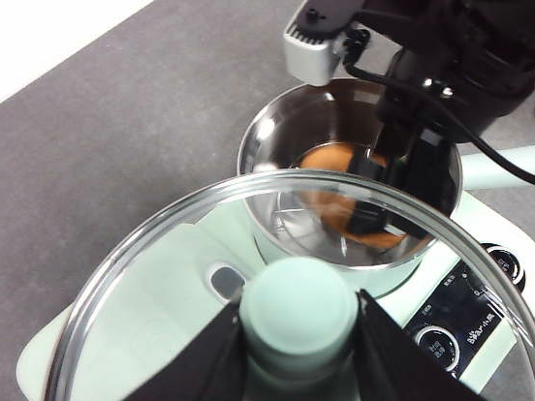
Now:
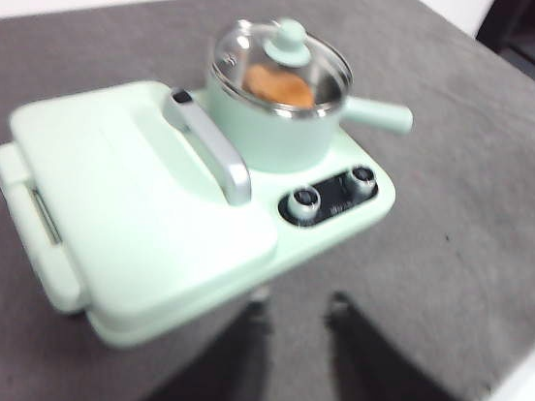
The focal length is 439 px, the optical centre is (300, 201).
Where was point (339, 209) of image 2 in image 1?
[479, 333]
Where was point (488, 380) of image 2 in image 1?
out of view
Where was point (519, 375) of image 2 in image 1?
out of view
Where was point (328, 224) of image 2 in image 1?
[473, 366]
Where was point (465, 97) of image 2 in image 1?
out of view
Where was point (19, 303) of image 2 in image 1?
out of view
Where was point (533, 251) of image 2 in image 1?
out of view
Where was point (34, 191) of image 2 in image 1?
out of view
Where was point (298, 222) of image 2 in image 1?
hidden
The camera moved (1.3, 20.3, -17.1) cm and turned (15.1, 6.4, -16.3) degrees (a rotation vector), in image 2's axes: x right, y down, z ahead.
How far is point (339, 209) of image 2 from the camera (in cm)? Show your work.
Same point in image 1: (479, 333)
Lens distortion: small
With the camera's turn undone = (479, 333) rotated by (-15.1, -6.4, 16.3) degrees = (380, 510)
Parallax in y = 510 − 209 = 301 px
Pixels from centre = 510 − 201 = 309 px
Depth = (focal length × move down − pixels from centre × move ahead) / parallax = (439 × 20.3 − 309 × (-17.1)) / 301 = (8911.7 − (-5283.9)) / 301 = 14195.6 / 301 = 47.2 cm
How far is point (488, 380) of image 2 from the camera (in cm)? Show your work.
Same point in image 1: out of view, so can't triangulate
Depth ≈ 44.7 cm
